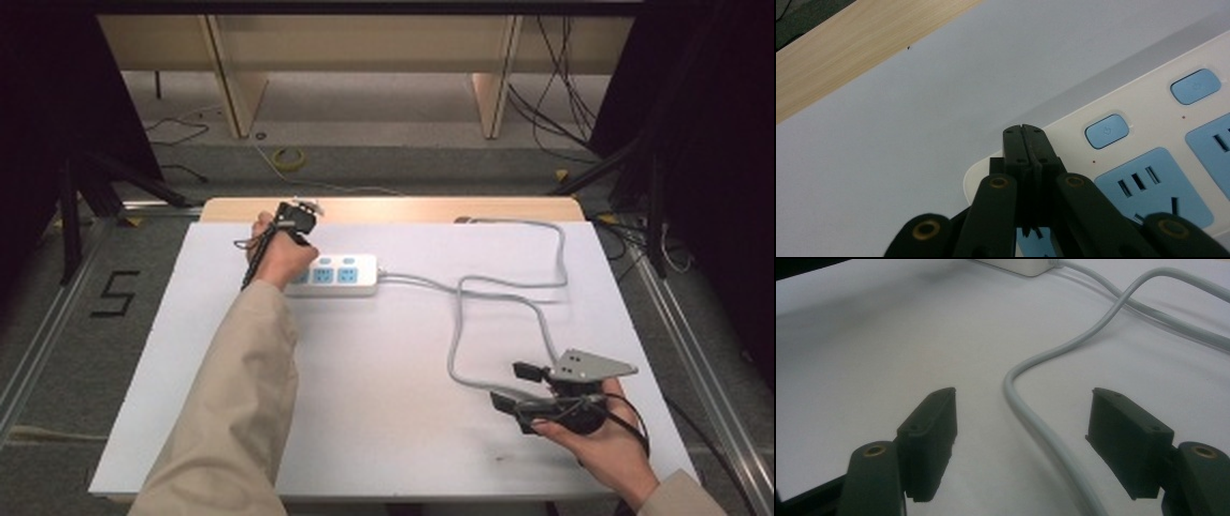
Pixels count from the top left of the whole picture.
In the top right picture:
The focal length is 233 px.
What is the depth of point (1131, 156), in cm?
10.1
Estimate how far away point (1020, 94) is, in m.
0.150
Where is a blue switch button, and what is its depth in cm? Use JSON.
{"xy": [1107, 130], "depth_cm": 10.5}
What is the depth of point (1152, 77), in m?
0.105
